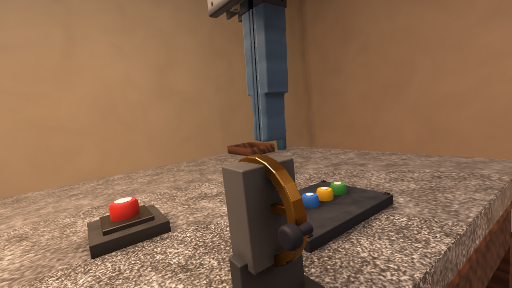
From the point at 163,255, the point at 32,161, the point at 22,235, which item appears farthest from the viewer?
the point at 32,161

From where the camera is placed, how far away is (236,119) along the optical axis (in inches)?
96.91

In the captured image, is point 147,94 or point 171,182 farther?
point 147,94

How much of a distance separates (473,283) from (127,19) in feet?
7.65

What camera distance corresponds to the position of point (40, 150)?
1612mm

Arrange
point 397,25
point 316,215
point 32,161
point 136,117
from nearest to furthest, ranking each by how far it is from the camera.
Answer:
point 316,215 < point 32,161 < point 136,117 < point 397,25

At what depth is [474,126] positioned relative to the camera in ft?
5.93

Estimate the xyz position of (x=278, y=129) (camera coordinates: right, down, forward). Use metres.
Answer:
(0.021, -0.014, 0.234)

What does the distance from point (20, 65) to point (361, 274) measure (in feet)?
6.95

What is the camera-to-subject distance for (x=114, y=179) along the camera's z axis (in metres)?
1.19

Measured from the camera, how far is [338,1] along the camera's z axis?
2.52 m

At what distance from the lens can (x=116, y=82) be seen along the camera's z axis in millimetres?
1848

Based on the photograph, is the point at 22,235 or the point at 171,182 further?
the point at 171,182

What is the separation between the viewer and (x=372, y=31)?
229.2 centimetres

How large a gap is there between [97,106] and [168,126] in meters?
0.52

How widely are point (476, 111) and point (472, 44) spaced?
473 millimetres

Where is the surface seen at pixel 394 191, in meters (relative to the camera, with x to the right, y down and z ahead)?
(0.361, 0.124, 0.646)

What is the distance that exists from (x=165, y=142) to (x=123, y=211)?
5.299 ft

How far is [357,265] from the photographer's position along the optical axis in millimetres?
368

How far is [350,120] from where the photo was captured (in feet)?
8.60

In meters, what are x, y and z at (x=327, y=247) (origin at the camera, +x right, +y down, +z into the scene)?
(0.122, 0.177, 0.423)

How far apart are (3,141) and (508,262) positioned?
97.85 inches

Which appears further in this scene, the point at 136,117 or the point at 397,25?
the point at 397,25
